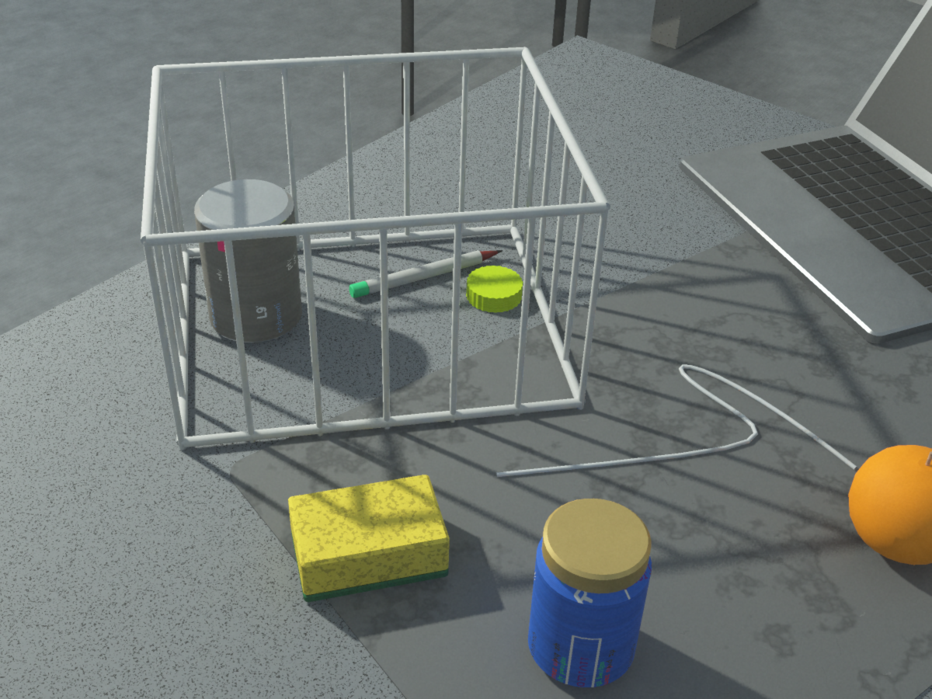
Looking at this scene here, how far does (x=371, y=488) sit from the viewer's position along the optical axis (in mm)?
736

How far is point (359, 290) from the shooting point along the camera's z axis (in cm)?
94.8

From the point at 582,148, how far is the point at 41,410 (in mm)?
595

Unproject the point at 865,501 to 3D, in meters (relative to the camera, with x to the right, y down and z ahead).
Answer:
(0.252, 0.096, 0.723)

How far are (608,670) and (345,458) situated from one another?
250 mm

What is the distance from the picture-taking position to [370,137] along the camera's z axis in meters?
2.52

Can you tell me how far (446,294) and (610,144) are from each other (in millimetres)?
313

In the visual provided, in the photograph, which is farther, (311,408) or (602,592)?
(311,408)

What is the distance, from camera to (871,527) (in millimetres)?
722

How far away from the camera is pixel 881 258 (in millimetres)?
1002

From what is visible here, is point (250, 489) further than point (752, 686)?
Yes

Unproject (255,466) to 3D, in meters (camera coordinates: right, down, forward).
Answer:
(-0.146, 0.081, 0.798)

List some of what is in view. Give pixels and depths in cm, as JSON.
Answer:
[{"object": "marker", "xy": [419, 272], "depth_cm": 96.9}]

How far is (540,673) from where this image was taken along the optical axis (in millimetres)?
672

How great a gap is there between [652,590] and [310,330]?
0.28 meters

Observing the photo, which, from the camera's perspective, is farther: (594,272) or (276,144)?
(276,144)

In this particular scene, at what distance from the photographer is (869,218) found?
1.05m

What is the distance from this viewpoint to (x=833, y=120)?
2.65 m
